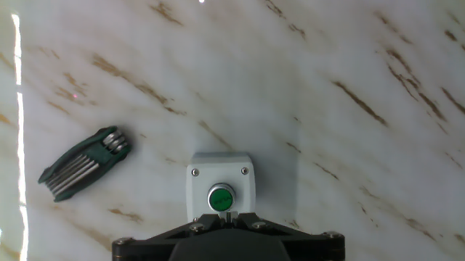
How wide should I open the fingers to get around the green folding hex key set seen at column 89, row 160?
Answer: Just about 1.8 inches.
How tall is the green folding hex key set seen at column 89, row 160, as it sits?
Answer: Its top is 0.8 inches up.
